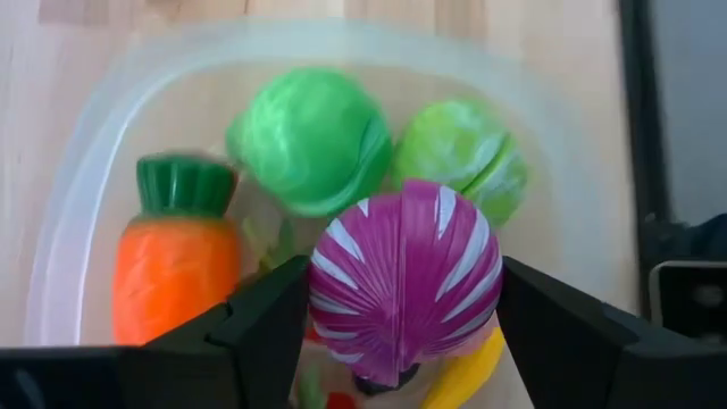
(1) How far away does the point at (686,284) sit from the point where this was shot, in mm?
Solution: 145
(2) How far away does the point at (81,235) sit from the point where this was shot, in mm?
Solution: 150
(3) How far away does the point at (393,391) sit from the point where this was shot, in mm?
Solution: 150
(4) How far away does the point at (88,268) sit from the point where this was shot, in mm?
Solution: 149
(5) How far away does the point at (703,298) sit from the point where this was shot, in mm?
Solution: 139
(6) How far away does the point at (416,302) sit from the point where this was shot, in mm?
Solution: 91
